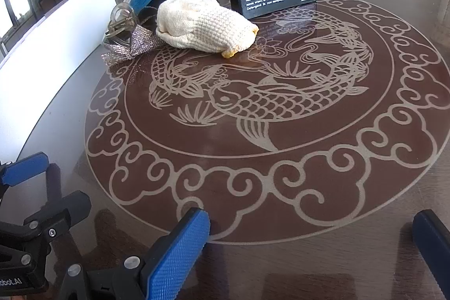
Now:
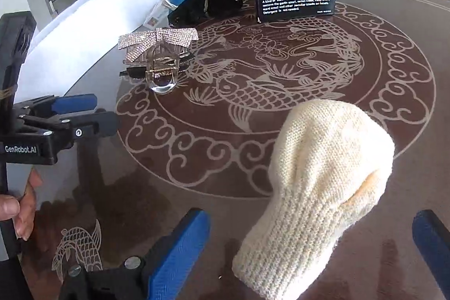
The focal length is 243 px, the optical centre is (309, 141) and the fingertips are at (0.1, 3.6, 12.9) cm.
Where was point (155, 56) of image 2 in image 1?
[122, 75]
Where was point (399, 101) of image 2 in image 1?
[423, 87]
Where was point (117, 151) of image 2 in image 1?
[100, 202]
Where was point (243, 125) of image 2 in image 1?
[263, 143]
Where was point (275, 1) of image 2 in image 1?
out of view
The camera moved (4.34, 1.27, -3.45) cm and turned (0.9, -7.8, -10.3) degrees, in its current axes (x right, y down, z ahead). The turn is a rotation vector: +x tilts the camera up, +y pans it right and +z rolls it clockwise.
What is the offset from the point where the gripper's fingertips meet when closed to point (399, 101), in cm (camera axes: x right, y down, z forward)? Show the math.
In image 1: (423, 87)
Lens distortion: too large to triangulate
Depth ≈ 19.9 cm
Right of the camera ≈ 7.8 cm
Down from the camera ≈ -3.5 cm
From the fingertips = (right, down, depth) - fingertips = (7.8, -3.5, 19.9) - (0.1, 3.6, 12.9) = (7.7, -7.1, 7.0) cm
Between the fingers? no
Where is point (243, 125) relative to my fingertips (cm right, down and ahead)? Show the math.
In image 1: (263, 143)
Lens distortion: small
Without the rotation = (263, 143) rotated by (-0.9, 7.8, 10.3) degrees = (296, 142)
Parallax in x = 296 - 243 = 53 px
Pixels from centre = 296 - 309 = -13 px
Depth = (focal length * move right - pixels from centre * move ahead) / parallax = (243 * 4.34 - (-13) * (-3.45)) / 53 = (1054.62 - 44.85) / 53 = 1009.77 / 53 = 19.1 cm
Right of the camera = (x - centre x) * depth / focal length = (243 - 309) * 19.1 / 243 = -5.2 cm
Down from the camera = (y - centre y) * depth / focal length = (125 - 141) * 19.1 / 243 = -1.3 cm
From the fingertips = (right, down, depth) - fingertips = (-5.2, -1.3, 19.1) - (0.1, 3.6, 12.9) = (-5.3, -4.9, 6.2) cm
Between the fingers? no
